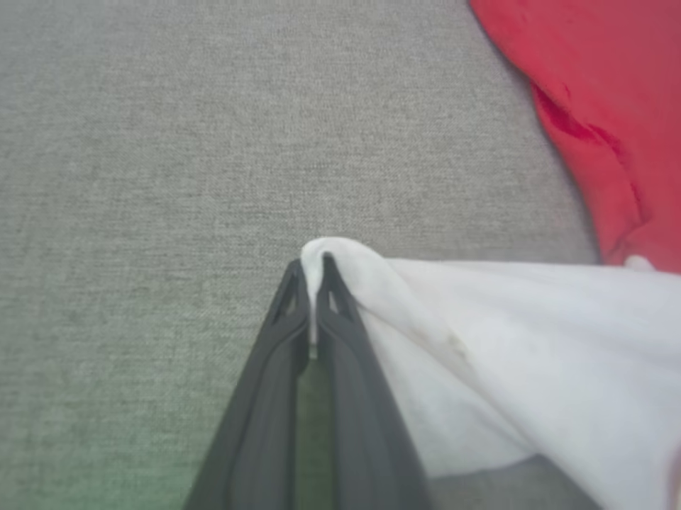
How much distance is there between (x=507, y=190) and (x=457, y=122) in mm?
36

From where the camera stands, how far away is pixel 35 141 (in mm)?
121

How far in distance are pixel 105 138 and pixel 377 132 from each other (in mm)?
104

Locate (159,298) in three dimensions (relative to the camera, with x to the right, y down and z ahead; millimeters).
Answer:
(-53, 13, 99)

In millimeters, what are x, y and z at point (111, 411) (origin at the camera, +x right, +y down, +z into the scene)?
(-58, 40, 86)

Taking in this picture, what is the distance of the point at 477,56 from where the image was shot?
0.545 feet

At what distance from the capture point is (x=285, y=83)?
0.478 feet

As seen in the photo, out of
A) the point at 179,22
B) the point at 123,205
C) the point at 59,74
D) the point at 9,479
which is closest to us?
the point at 9,479

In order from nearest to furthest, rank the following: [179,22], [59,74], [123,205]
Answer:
1. [123,205]
2. [59,74]
3. [179,22]

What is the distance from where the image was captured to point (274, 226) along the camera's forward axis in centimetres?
11.3

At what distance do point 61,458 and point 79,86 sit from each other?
5.56 inches

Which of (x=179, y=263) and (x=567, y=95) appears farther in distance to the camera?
(x=567, y=95)

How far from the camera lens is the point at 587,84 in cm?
15.7

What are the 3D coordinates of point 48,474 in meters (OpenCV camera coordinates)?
(-0.070, 0.053, 0.079)

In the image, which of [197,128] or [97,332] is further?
[197,128]

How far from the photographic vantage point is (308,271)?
0.093 meters

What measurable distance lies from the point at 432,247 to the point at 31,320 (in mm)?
121

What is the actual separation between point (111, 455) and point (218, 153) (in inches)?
3.84

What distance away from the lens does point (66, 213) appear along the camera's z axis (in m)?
0.108

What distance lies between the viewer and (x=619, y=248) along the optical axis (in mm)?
117

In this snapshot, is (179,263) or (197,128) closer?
(179,263)

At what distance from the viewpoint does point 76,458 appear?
8.1 centimetres

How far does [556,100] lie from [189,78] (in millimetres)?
158
